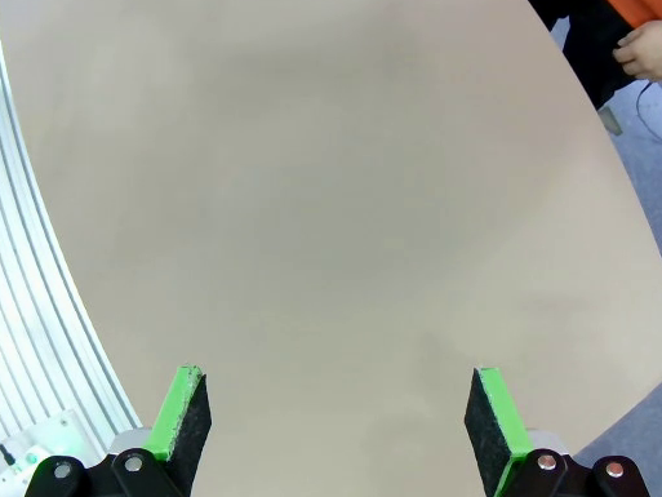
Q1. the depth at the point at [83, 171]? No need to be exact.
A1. The point at [83, 171] sits about 44 centimetres away.

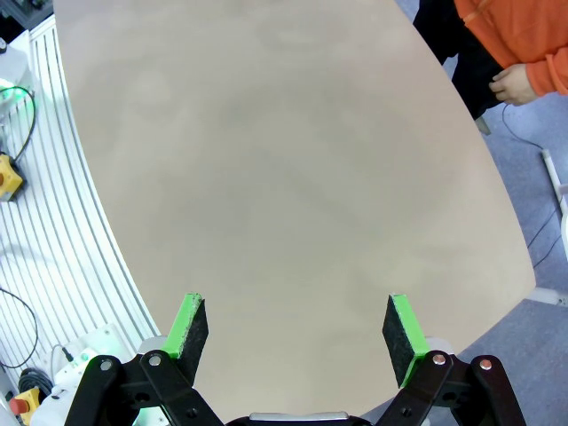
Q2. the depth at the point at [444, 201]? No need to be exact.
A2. The point at [444, 201] sits about 46 centimetres away.

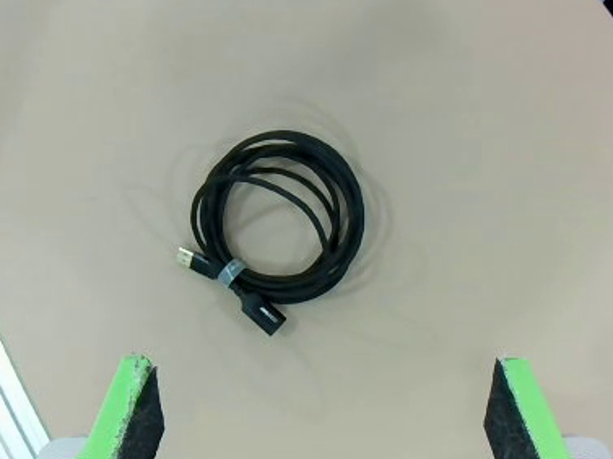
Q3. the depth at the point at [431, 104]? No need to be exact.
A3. The point at [431, 104] sits about 46 centimetres away.

